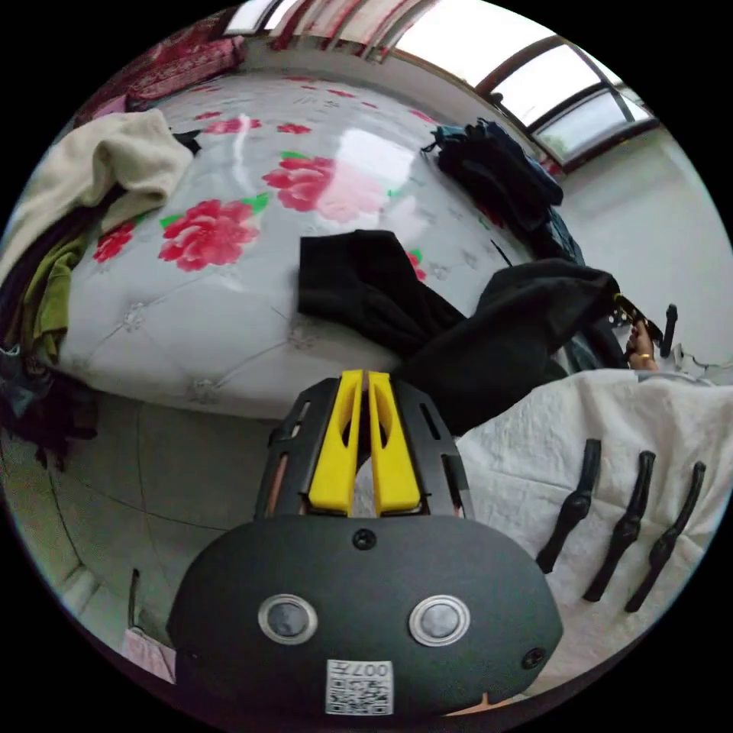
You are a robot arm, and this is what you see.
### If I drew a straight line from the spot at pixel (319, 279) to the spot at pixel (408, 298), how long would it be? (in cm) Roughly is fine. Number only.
10

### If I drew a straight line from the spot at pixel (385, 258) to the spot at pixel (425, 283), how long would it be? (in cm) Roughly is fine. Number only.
9

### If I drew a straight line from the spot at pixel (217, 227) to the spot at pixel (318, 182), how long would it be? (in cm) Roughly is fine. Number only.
18

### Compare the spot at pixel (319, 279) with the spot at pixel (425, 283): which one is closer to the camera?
spot at pixel (319, 279)

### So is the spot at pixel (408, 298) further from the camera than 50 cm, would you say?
No.

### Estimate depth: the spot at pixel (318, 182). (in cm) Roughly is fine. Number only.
25

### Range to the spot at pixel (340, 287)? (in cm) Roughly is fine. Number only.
20

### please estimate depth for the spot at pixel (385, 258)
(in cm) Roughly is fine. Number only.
22

